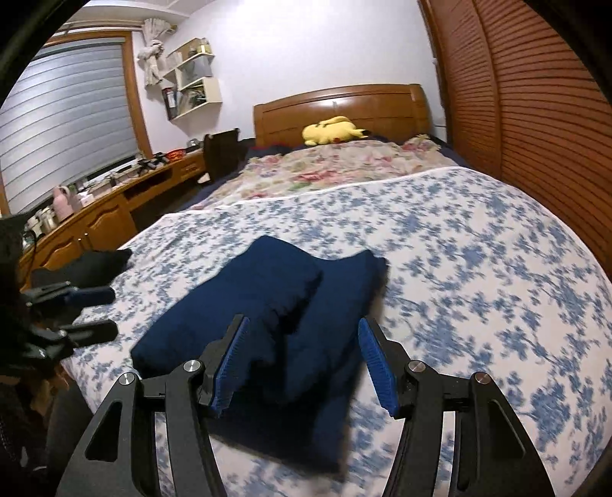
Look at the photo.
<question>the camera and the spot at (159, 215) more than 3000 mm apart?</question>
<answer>Nope.</answer>
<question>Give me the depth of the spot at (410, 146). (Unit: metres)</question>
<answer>Roughly 1.290 m.</answer>
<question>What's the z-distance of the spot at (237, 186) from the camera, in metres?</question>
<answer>Maybe 1.133 m.</answer>
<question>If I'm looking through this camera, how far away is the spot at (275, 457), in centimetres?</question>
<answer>About 15.4 cm from the camera.</answer>
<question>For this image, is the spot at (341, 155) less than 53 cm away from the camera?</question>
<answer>Nope.</answer>
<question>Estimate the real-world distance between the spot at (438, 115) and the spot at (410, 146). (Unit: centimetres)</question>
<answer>It's about 61.3 cm.</answer>
